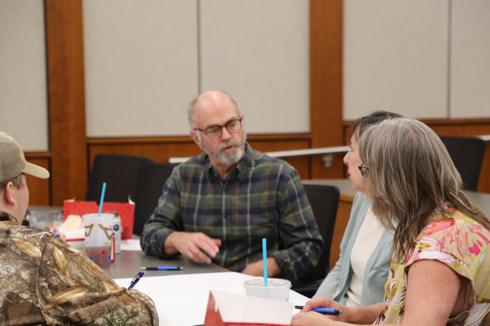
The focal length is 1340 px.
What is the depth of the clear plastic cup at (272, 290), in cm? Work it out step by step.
Opposite edges: (243, 284), (289, 290)
Physical size parallel to the image plane ≈ 11.6 cm
Size in pixels = sqrt((289 - 243)^2 + (290 - 284)^2) = 46 px
Depth = focal length * physical size / size in pixels = 1340 * 11.6 / 46 = 337.9 cm
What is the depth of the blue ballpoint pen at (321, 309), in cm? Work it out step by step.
Opposite edges: (294, 307), (341, 312)
Physical size parallel to the image plane ≈ 12.2 cm
Size in pixels = sqrt((341 - 294)^2 + (312 - 307)^2) = 47 px
Depth = focal length * physical size / size in pixels = 1340 * 12.2 / 47 = 347.8 cm
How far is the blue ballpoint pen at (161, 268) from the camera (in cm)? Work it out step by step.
Opposite edges: (140, 268), (183, 268)
Physical size parallel to the image plane ≈ 12.2 cm
Size in pixels = 183 - 140 = 43 px
Depth = focal length * physical size / size in pixels = 1340 * 12.2 / 43 = 380.2 cm
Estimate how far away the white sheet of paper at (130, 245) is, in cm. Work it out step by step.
Opposite edges: (120, 244), (140, 244)
Physical size parallel to the image plane ≈ 6.1 cm
Size in pixels = 140 - 120 = 20 px
Depth = focal length * physical size / size in pixels = 1340 * 6.1 / 20 = 408.7 cm
